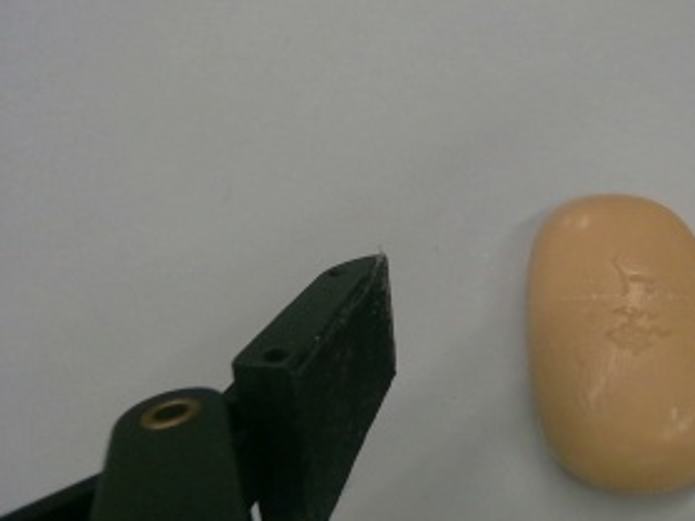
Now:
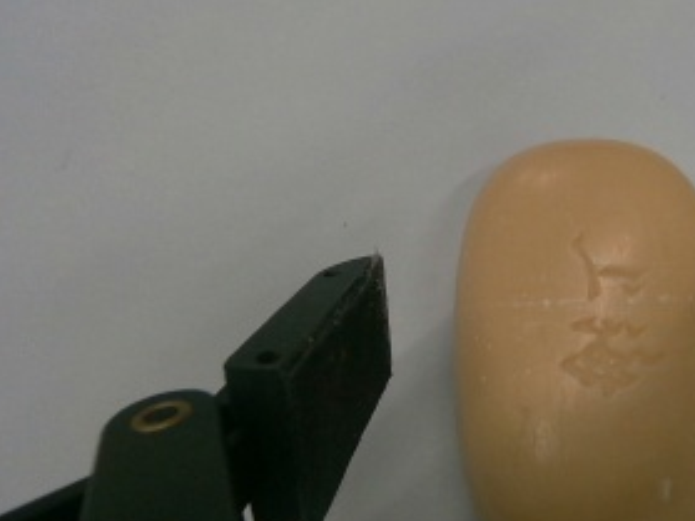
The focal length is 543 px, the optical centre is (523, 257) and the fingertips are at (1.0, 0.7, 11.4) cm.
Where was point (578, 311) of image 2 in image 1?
[615, 302]
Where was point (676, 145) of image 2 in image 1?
[677, 201]
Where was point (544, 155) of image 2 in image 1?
[586, 203]
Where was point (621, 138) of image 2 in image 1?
[637, 195]
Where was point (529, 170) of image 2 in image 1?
[576, 212]
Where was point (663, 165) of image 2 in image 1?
[668, 214]
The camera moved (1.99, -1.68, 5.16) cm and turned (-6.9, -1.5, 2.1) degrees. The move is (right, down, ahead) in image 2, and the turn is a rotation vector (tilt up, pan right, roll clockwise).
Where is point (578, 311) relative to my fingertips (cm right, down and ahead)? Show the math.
Match in image 1: (615, 302)
Lens distortion: small
Corrected for the turn = (615, 302) rotated by (6.9, 1.5, -2.1) degrees = (630, 233)
Shift in y = 233 - 311 = -78 px
Pixels from centre = 233 - 257 = -24 px
Depth = (focal length * move down - pixels from centre * move ahead) / shift = (543 * (-1.68) - (-24) * 5.16) / (-78) = (-912.24 - (-123.84)) / (-78) = -788.4 / (-78) = 10.1 cm
Right of the camera = (x - centre x) * depth / focal length = (578 - 523) * 10.1 / 543 = 1.0 cm
Down from the camera = (y - centre y) * depth / focal length = (311 - 257) * 10.1 / 543 = 1.0 cm
From the fingertips = (right, down, depth) - fingertips = (1.0, 1.0, 10.1) - (1.0, 0.7, 11.4) = (0.0, 0.3, -1.3) cm
If I closed now, would that point be between the fingertips? yes
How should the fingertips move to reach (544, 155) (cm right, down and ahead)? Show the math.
Match in image 1: (586, 203)
Lens distortion: small
Corrected for the turn = (586, 203) rotated by (6.9, 1.5, -2.1) degrees = (599, 133)
Shift in x = 599 - 544 = 55 px
Pixels from centre = 599 - 523 = 76 px
Depth = (focal length * move right - pixels from centre * move ahead) / shift = (543 * 1.99 - 76 * 5.16) / 55 = (1080.57 - 392.16) / 55 = 688.41 / 55 = 12.5 cm
Right of the camera = (x - centre x) * depth / focal length = (544 - 523) * 12.5 / 543 = 0.5 cm
Down from the camera = (y - centre y) * depth / focal length = (155 - 257) * 12.5 / 543 = -2.3 cm
From the fingertips = (right, down, depth) - fingertips = (0.5, -2.3, 12.5) - (1.0, 0.7, 11.4) = (-0.5, -3.0, 1.1) cm
If I closed now, would that point be between the fingertips? no
